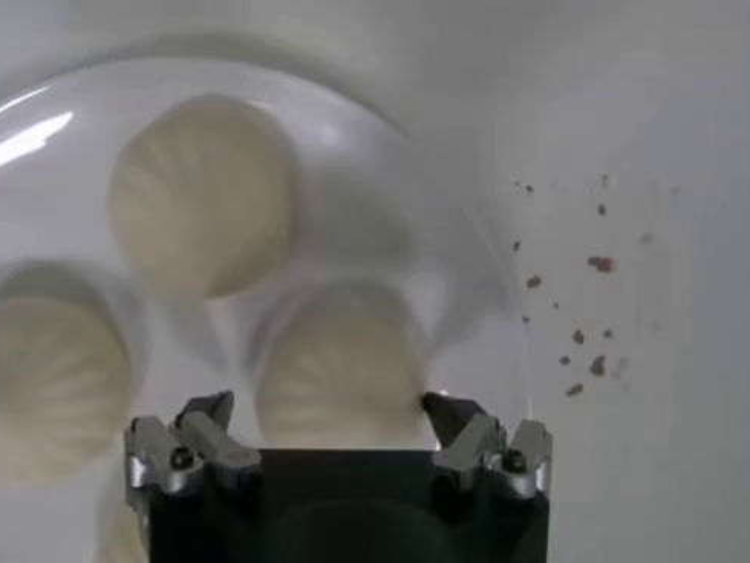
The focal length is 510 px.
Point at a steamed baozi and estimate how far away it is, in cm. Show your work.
Pixel: (28, 378)
Opposite edges: (25, 297), (25, 482)
Span in pixels = 482 - 297 = 185 px
True span: about 7.3 cm
Depth = focal length * true span / span in pixels = 510 * 7.3 / 185 = 20.1 cm
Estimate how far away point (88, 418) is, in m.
0.199
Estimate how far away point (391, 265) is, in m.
0.251
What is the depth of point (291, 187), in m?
0.241
